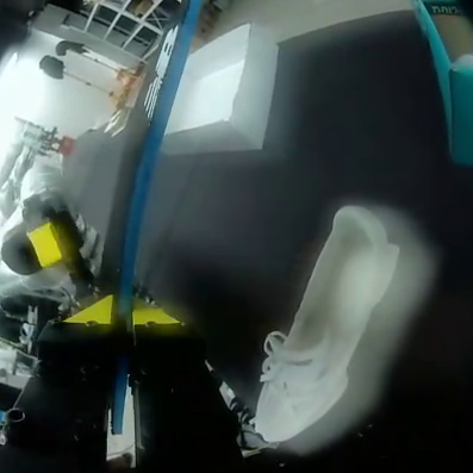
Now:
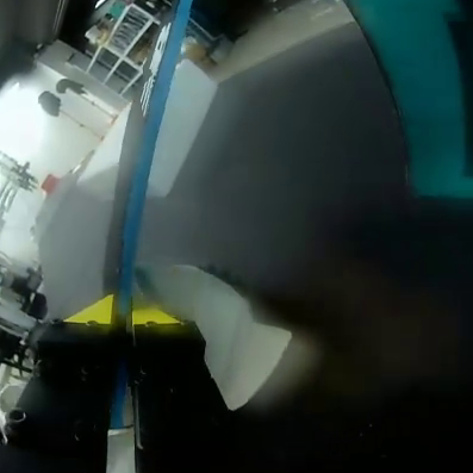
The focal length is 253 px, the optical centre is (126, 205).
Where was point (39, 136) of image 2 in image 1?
[47, 100]
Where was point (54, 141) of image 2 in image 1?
[63, 103]
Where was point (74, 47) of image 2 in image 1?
[68, 8]
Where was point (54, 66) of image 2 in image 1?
[49, 30]
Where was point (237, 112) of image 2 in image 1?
[313, 76]
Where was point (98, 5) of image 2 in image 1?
out of view
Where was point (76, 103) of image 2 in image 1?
[79, 62]
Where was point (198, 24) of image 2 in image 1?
out of view
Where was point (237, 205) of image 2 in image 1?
[339, 158]
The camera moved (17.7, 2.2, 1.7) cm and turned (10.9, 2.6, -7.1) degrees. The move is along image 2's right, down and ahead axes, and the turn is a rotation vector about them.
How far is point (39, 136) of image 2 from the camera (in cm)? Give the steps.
Match in image 1: (47, 100)
Lens distortion: too large to triangulate
Depth: about 442.1 cm
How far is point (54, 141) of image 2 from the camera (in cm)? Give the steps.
Match in image 1: (63, 103)
Lens distortion: too large to triangulate
Depth: about 453.2 cm
